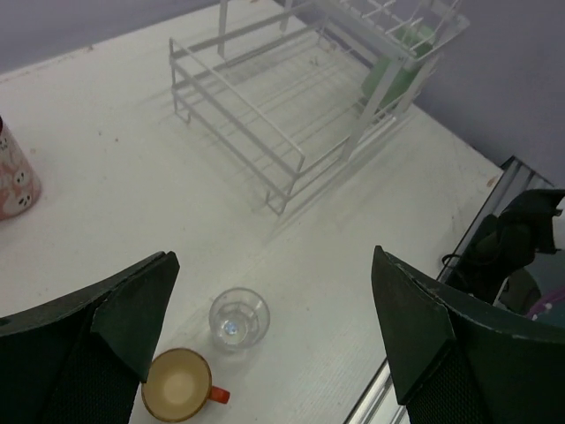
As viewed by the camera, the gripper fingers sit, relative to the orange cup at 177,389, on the right.
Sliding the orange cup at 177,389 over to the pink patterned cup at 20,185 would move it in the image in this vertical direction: up.
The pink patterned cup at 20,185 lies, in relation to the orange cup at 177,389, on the left side of it in the image.
